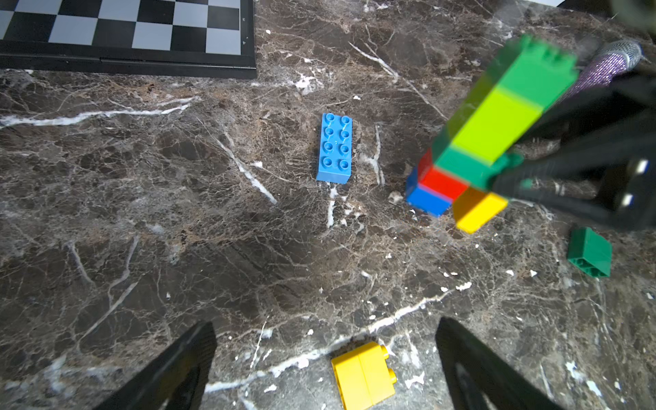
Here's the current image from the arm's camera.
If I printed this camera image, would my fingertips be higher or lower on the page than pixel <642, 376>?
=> Higher.
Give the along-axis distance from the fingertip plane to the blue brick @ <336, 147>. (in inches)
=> About 6.3 inches.
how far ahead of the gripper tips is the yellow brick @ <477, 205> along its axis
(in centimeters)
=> About 10.1 centimeters.
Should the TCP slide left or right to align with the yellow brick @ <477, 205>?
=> Right.
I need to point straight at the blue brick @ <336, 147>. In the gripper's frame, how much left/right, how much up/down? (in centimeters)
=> Right 1.3 centimeters, up 2.8 centimeters.
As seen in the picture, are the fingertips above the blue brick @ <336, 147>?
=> No.
